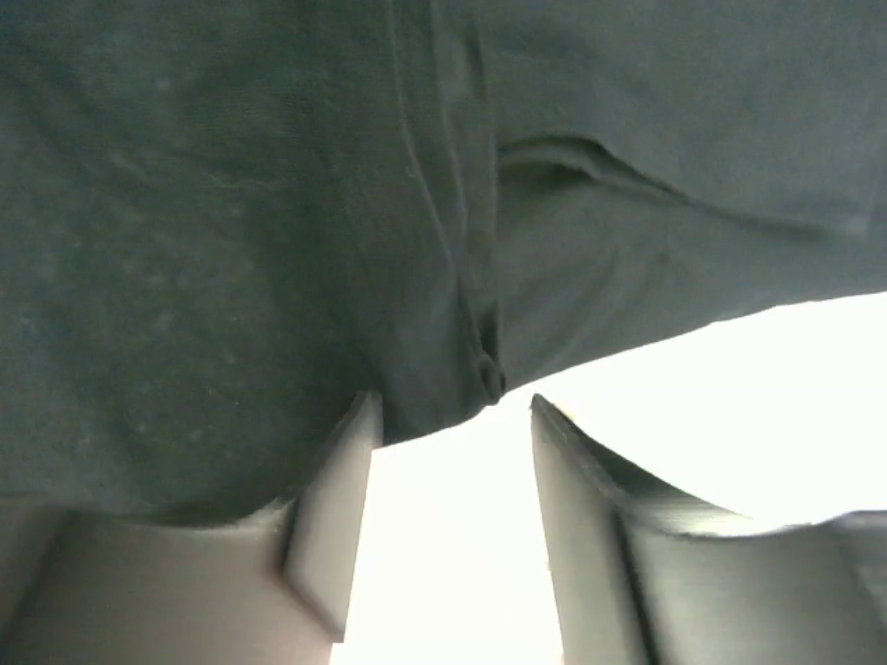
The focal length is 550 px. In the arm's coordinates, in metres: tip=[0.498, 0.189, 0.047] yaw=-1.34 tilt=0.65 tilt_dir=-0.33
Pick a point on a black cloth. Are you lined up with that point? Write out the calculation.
Black cloth: at (279, 208)
Where the gripper would land if it went straight down: (423, 377)
Offset right in the picture ≈ -0.037 m
Offset up in the picture ≈ 0.052 m
Picture right, in the arm's axes = (cos(yaw), sin(yaw)) = (cos(-1.34), sin(-1.34)) = (0.229, -0.973)
Picture up, in the arm's axes = (-sin(yaw), cos(yaw)) = (0.973, 0.229)
Move = offset right · picture right + offset up · picture up = -0.037 · (0.229, -0.973) + 0.052 · (0.973, 0.229) = (0.042, 0.048) m
Target = tip + move = (0.498, 0.189) + (0.042, 0.048) = (0.540, 0.237) m
Distance to move = √(0.042² + 0.048²) = 0.064 m
Lined up (within 0.02 m)? 0.064 ≥ 0.02, so no
